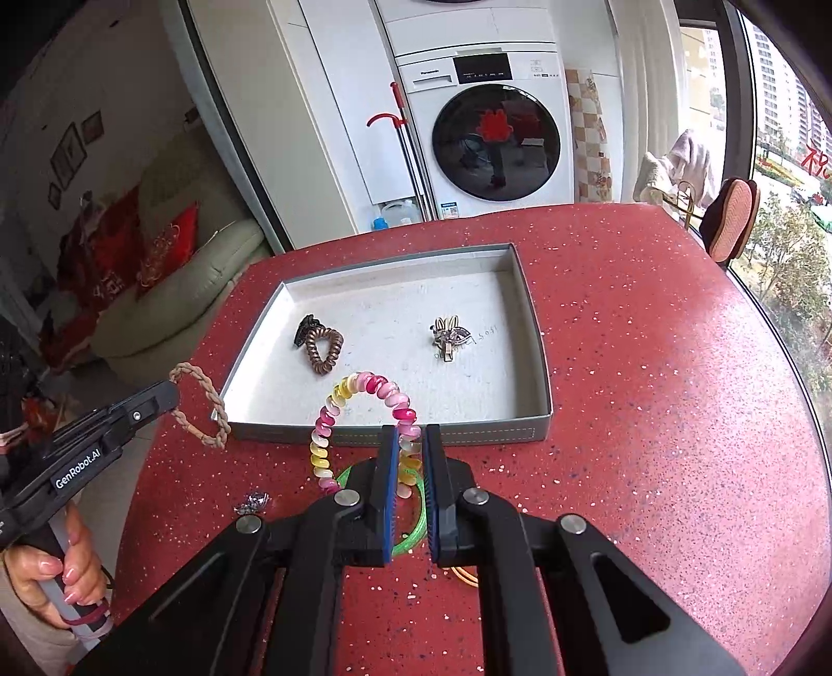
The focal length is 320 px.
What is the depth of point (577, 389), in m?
0.229
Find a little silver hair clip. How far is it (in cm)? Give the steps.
Pixel: (447, 336)
Opposite edges: (435, 346), (460, 326)
Size in the image = √((460 − 435)² + (346 − 326)²) = 32 px
Physical size ≈ 2.9 cm
Distance from the camera = focal length × physical size ÷ size in the image = 320 × 2.9 ÷ 32 = 29.0 cm
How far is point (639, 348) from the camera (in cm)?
23.2
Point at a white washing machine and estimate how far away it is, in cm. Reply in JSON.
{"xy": [494, 135], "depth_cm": 95.3}
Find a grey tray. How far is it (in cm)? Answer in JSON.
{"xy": [541, 359], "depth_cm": 21.8}
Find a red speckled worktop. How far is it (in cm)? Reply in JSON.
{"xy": [650, 416], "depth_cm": 19.2}
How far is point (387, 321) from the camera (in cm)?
33.1
